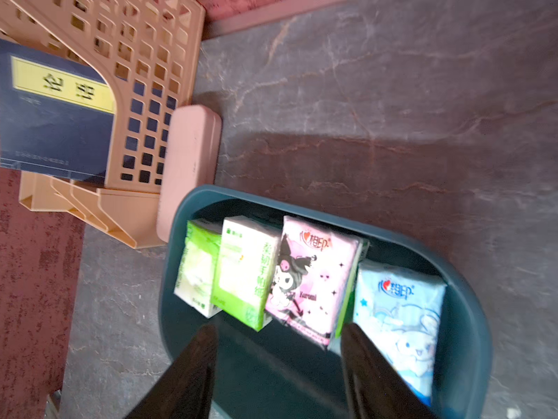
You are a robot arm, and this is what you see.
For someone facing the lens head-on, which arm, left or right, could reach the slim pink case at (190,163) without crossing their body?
right
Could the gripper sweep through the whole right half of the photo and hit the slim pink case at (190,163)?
no
